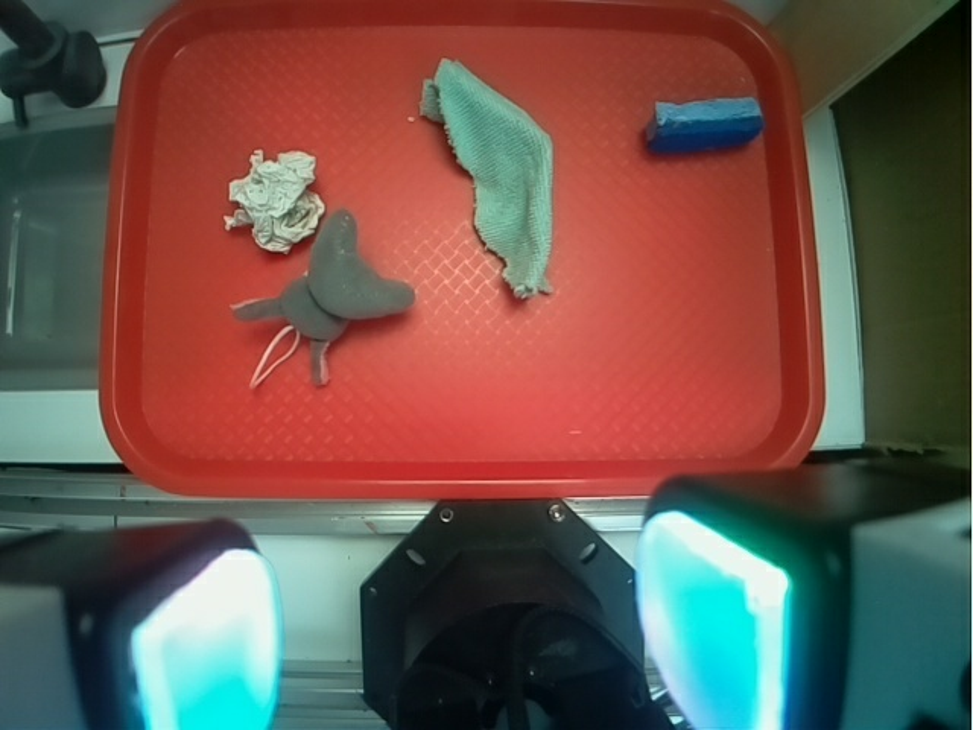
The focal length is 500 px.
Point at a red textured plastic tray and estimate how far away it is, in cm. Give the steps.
Location: (639, 365)
Edges: (107, 249), (814, 249)
Size in pixels = 814 - 107 = 707 px
Real size ≈ 40.6 cm
Distance from the camera = focal length × real size / size in pixels = 500 × 40.6 / 707 = 28.7 cm
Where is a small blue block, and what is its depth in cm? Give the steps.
Location: (704, 125)
Edges: (702, 100), (706, 151)
Size in pixels = √((706 - 702)² + (151 - 100)²) = 51 px
Real size ≈ 2.9 cm
Distance from the camera = focal length × real size / size in pixels = 500 × 2.9 / 51 = 28.4 cm
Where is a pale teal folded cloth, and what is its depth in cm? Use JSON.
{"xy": [502, 169], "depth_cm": 27.2}
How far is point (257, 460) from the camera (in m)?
0.28
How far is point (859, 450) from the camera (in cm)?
29.6
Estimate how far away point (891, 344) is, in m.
0.28
